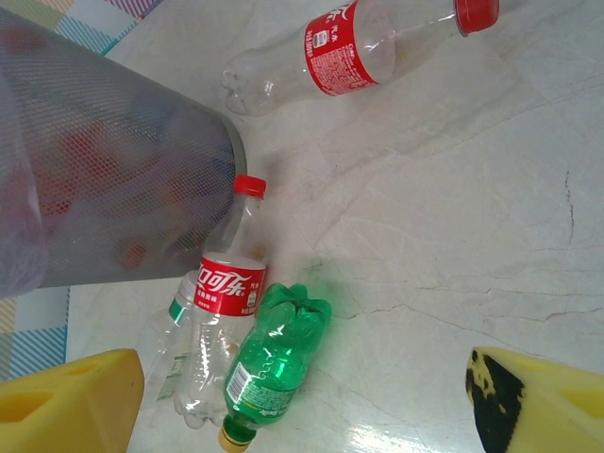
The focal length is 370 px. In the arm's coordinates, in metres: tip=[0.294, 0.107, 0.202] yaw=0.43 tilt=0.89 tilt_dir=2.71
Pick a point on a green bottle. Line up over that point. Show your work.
Green bottle: pixel (269, 368)
Going straight down, the gripper lands at: (489, 319)
Offset right in the image ≈ -0.152 m
Offset up in the image ≈ -0.039 m
Image right, in the arm's axes = (cos(yaw), sin(yaw)) = (cos(0.43), sin(0.43)) = (0.909, 0.417)
Image up, in the arm's axes = (-sin(yaw), cos(yaw)) = (-0.417, 0.909)
Move = offset right * image right + offset up * image up = -0.152 * (0.909, 0.417) + (-0.039) * (-0.417, 0.909) = (-0.122, -0.099) m
New position = tip + move = (0.294, 0.107) + (-0.122, -0.099) = (0.172, 0.008) m
Length of the move = sqrt((-0.122)^2 + (-0.099)^2) = 0.157 m
Lined up already (within 0.02 m)? 0.157 >= 0.02, so no
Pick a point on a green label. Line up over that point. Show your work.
Green label: pixel (271, 403)
Going straight down, the gripper lands at: (489, 319)
Offset right in the image ≈ -0.159 m
Offset up in the image ≈ -0.069 m
Image right, in the arm's axes = (cos(yaw), sin(yaw)) = (cos(0.43), sin(0.43)) = (0.909, 0.417)
Image up, in the arm's axes = (-sin(yaw), cos(yaw)) = (-0.417, 0.909)
Move = offset right * image right + offset up * image up = -0.159 * (0.909, 0.417) + (-0.069) * (-0.417, 0.909) = (-0.116, -0.129) m
New position = tip + move = (0.294, 0.107) + (-0.116, -0.129) = (0.178, -0.022) m
Length of the move = sqrt((-0.116)^2 + (-0.129)^2) = 0.173 m
Lined up already (within 0.02 m)? 0.173 >= 0.02, so no
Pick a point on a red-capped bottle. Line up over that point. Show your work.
Red-capped bottle: pixel (233, 261)
Going straight down, the gripper lands at: (489, 319)
Offset right in the image ≈ -0.203 m
Offset up in the image ≈ 0.048 m
Image right, in the arm's axes = (cos(yaw), sin(yaw)) = (cos(0.43), sin(0.43)) = (0.909, 0.417)
Image up, in the arm's axes = (-sin(yaw), cos(yaw)) = (-0.417, 0.909)
Move = offset right * image right + offset up * image up = -0.203 * (0.909, 0.417) + 0.048 * (-0.417, 0.909) = (-0.205, -0.041) m
New position = tip + move = (0.294, 0.107) + (-0.205, -0.041) = (0.089, 0.066) m
Length of the move = sqrt((-0.205)^2 + (-0.041)^2) = 0.209 m
Lined up already (within 0.02 m)? 0.209 >= 0.02, so no
